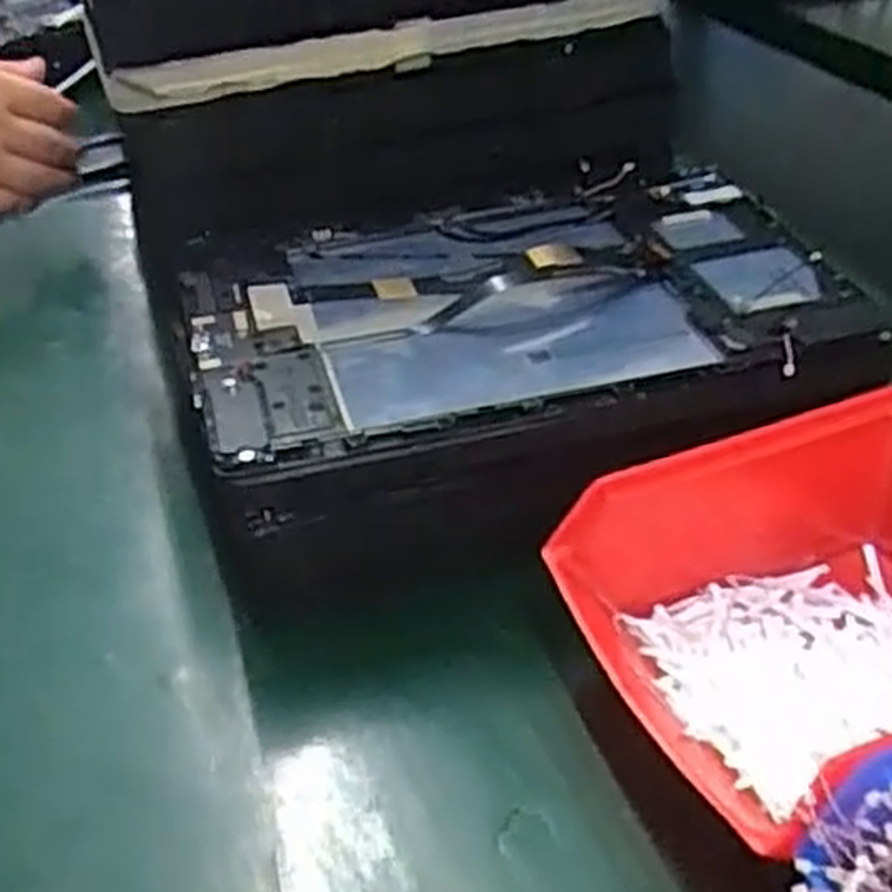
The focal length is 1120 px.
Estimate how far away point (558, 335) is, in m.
0.418
